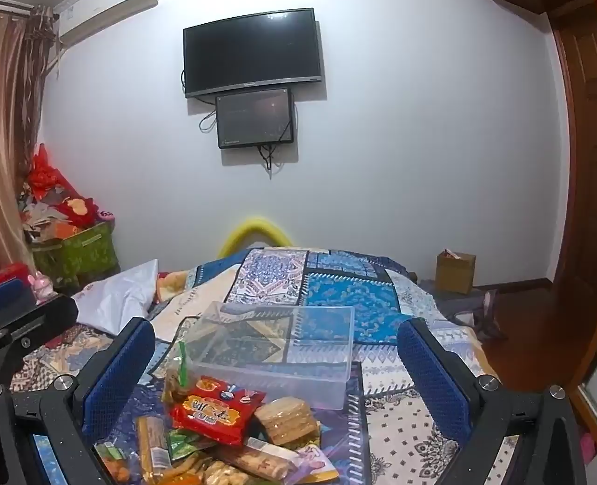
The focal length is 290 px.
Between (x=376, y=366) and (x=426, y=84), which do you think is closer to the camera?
(x=376, y=366)

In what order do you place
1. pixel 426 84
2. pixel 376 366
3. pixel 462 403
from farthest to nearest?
pixel 426 84 > pixel 376 366 > pixel 462 403

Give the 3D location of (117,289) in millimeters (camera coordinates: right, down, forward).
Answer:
(-692, 183, 944)

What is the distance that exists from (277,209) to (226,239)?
348 mm

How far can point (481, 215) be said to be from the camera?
1492 mm

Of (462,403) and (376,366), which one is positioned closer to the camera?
(462,403)

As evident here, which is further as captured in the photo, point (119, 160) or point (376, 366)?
point (119, 160)

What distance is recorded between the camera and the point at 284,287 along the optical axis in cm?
67.2

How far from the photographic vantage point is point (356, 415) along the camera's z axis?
1.086 ft

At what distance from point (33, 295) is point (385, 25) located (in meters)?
2.16

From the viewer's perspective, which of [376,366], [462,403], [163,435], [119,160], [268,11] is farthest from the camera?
[119,160]

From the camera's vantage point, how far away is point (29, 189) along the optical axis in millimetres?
1344

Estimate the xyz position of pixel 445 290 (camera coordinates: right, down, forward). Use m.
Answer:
(0.764, 0.243, 1.339)

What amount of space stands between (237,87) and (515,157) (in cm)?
168.5

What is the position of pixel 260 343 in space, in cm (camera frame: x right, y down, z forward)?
(-6.6, 18.4, 49.8)

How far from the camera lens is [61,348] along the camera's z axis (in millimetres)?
662

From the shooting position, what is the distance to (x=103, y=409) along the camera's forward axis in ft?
0.20

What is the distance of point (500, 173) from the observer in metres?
1.40

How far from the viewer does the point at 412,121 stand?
1365mm

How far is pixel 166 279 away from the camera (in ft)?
3.04

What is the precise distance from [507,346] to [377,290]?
1.14 m

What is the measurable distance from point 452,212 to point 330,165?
0.77 meters

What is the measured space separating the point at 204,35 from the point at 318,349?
1.58m
